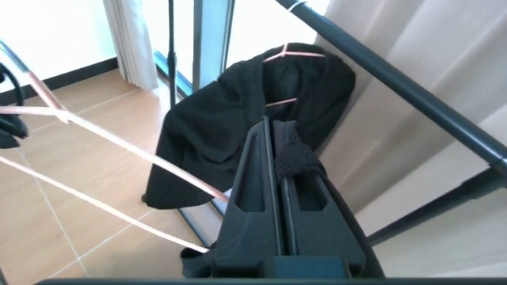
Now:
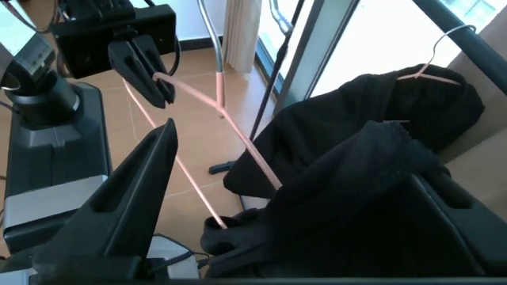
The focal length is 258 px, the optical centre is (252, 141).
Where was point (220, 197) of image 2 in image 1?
[163, 221]
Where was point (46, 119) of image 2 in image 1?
out of view
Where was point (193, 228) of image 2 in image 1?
[141, 263]
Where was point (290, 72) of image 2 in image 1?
[195, 77]
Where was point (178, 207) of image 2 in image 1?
[117, 250]
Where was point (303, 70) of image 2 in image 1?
[206, 72]
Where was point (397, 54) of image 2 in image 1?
[282, 38]
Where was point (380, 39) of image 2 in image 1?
[265, 28]
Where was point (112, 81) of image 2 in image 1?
out of view
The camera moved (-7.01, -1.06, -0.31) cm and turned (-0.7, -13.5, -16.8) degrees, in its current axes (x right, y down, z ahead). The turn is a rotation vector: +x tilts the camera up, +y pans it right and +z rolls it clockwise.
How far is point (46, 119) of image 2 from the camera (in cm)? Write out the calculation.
Same point in image 1: out of view, so can't triangulate
Estimated depth ≈ 43.3 cm
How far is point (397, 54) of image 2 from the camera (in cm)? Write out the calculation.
Same point in image 1: (282, 38)
Lens distortion: small
With the camera's turn undone = (282, 38) rotated by (0.7, 13.5, 16.8) degrees = (378, 50)
Disparity in x = 378 - 397 = -19 px
Pixels from centre = 378 - 252 = 126 px
Depth = (focal length · move right - pixels from centre · move ahead) / disparity = (258 · (-7.01) - 126 · (-0.31)) / (-19) = (-1808.58 - (-39.06)) / (-19) = -1769.52 / (-19) = 93.1 cm
